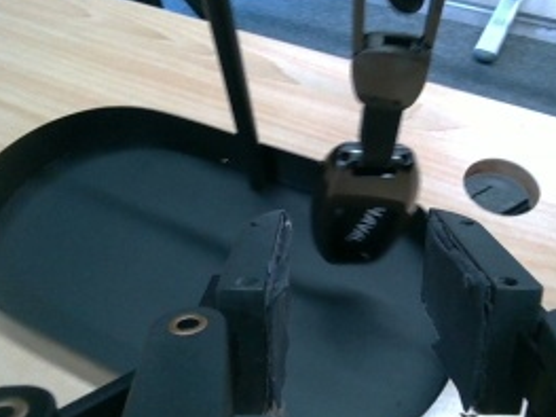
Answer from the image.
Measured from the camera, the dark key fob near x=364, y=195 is 8.0 in away.
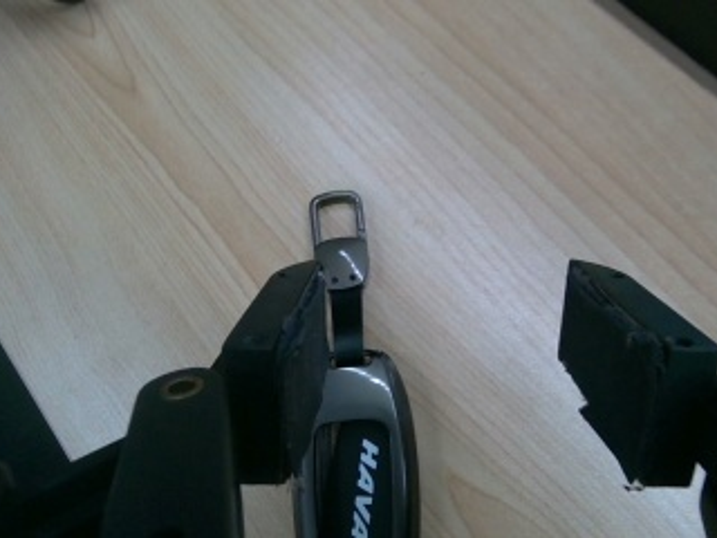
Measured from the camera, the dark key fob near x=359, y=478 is 6.3 in away.
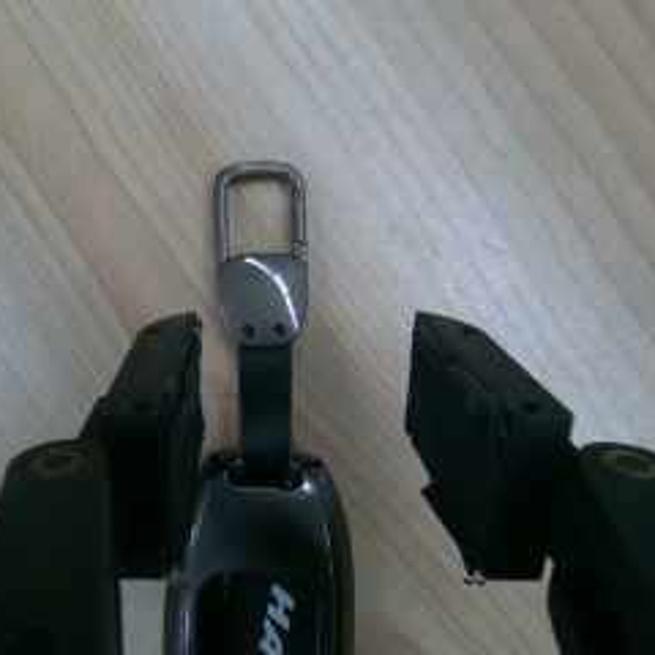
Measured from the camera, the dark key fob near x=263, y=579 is 5.1 in away.
